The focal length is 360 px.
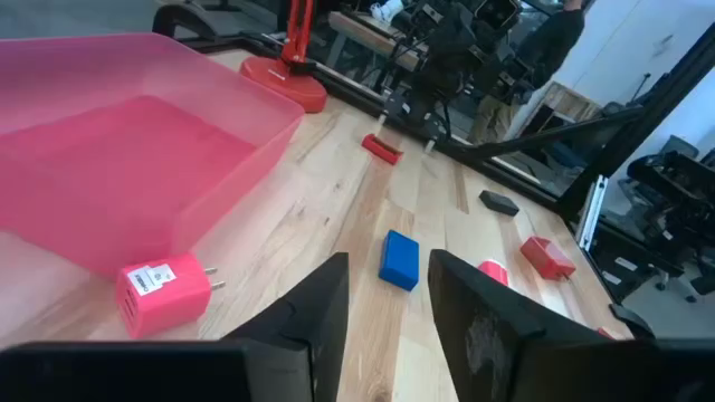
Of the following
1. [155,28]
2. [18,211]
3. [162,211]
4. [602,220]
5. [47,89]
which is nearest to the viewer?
[18,211]

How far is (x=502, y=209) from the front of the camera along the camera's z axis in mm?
612

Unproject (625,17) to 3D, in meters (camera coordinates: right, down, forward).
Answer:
(2.898, -2.053, 3.914)

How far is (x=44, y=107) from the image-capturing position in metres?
0.31

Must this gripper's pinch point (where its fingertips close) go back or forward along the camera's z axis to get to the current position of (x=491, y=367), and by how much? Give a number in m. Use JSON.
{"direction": "back", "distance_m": 0.042}

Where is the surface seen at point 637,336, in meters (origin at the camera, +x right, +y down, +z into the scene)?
(0.370, 0.176, 0.477)

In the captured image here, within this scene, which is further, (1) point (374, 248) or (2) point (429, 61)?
(2) point (429, 61)

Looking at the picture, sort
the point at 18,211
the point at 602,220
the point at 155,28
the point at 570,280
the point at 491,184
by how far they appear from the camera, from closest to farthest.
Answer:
1. the point at 18,211
2. the point at 570,280
3. the point at 155,28
4. the point at 491,184
5. the point at 602,220

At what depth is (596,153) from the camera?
29.66 inches

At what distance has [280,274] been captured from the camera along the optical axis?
0.951ft

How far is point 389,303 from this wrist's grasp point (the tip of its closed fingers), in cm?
22.1

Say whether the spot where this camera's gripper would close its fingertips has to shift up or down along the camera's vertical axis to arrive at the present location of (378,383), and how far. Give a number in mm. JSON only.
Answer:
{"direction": "down", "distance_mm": 105}

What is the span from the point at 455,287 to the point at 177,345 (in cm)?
6.2

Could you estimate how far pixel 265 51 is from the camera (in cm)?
71.7

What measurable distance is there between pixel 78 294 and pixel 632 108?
2.681ft

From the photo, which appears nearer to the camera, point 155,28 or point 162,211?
point 162,211

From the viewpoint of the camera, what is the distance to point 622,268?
30.54 inches

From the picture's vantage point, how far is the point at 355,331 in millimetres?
278

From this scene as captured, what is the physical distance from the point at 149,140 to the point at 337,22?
1884 mm

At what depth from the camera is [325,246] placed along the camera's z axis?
13.48 inches

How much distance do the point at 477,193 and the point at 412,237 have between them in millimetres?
266

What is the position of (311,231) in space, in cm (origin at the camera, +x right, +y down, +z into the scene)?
(-4.7, 2.6, 35.0)

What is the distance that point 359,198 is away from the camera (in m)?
0.44

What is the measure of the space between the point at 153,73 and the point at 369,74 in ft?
9.43

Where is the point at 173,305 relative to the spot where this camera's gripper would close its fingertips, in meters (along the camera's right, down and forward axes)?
(-0.113, 0.036, 0.088)

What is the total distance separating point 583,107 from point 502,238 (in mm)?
4642
